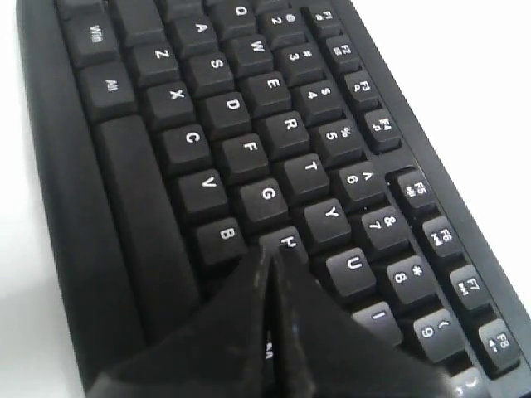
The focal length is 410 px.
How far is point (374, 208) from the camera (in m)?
0.151
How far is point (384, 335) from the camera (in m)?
0.132
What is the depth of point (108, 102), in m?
0.149
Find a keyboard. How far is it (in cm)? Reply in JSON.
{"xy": [241, 124], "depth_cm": 15.4}
